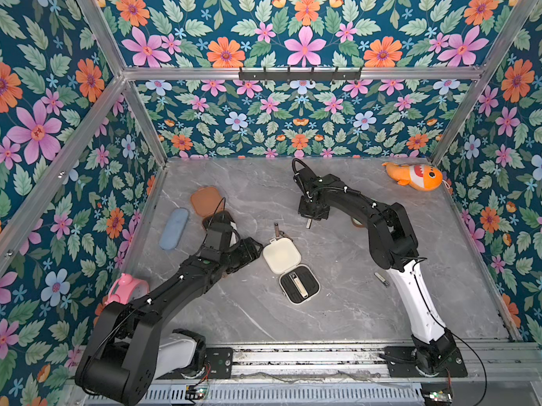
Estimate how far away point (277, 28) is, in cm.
84.9
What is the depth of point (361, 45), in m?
0.896
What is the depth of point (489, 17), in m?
0.833
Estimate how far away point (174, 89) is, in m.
1.009
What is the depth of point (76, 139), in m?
0.736
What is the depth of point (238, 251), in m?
0.793
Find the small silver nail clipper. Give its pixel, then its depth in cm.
(379, 277), 90.0 cm
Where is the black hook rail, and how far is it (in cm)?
(263, 75), 93.9 cm
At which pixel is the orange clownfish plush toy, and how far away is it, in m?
(420, 176), 1.058 m
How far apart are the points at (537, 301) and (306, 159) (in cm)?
87.0
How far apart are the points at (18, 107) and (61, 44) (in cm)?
22.0
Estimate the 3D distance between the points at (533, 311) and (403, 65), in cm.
82.2
